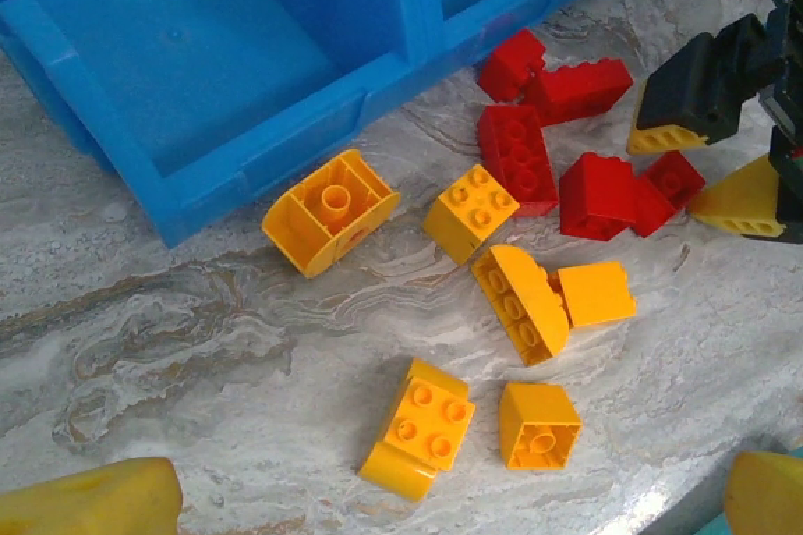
(1) one word, left or right: which side of the square yellow brick @ (473, 206) is the blue bin @ (209, 70) on in the picture?
Solution: Left
(2) Compared to the blue bin @ (209, 70), which way vertically is the square yellow brick @ (473, 206) in the image, down or up?
Solution: Down
